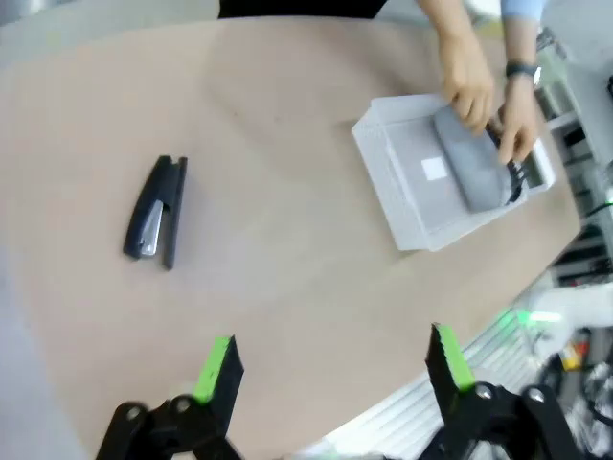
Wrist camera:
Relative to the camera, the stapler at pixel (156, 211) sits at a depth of 13.5 inches.
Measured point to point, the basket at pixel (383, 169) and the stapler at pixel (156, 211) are 11.4 inches apart.
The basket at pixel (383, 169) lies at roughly 17.9 inches from the camera.
